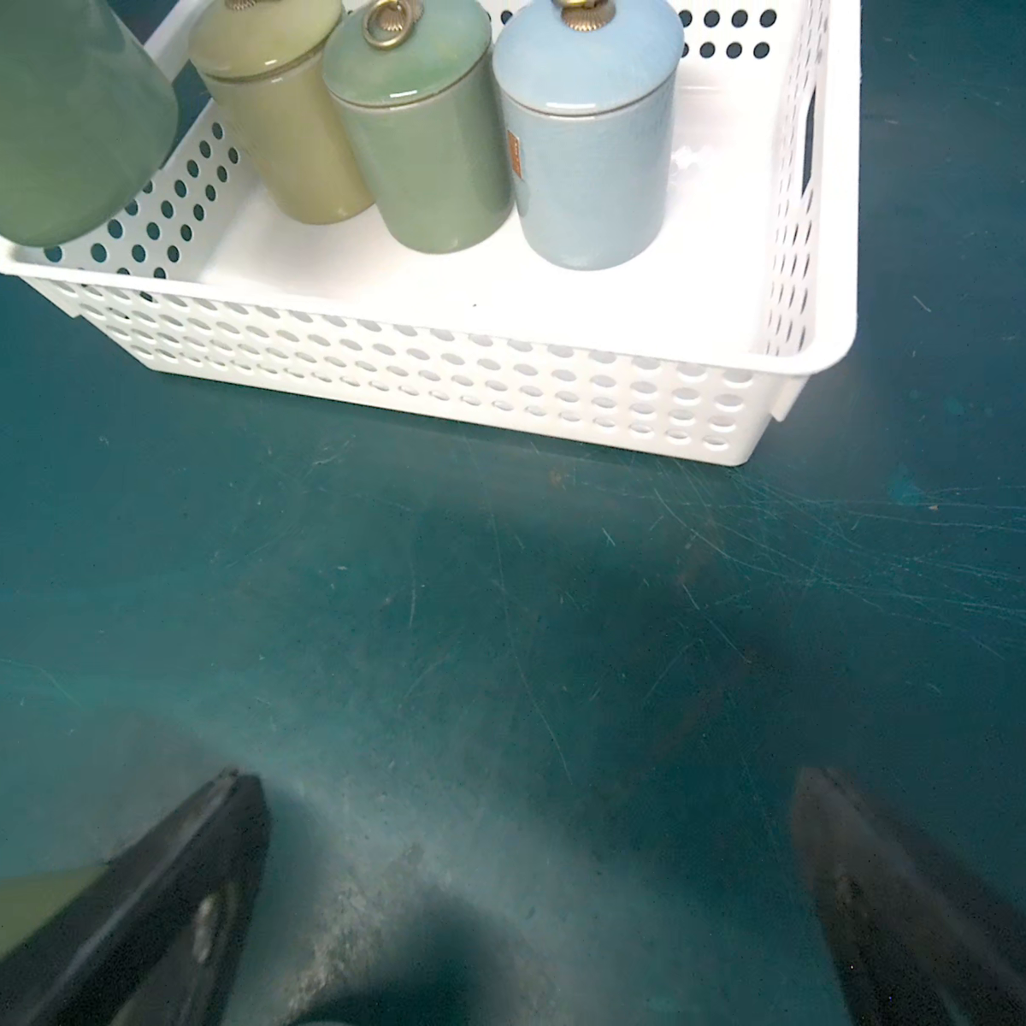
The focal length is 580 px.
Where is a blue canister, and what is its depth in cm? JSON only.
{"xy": [584, 55], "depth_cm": 23.6}
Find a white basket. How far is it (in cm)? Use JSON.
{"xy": [658, 354], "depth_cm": 19.3}
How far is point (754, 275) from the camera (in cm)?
29.7
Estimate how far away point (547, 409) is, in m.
0.245
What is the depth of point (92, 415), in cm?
31.2
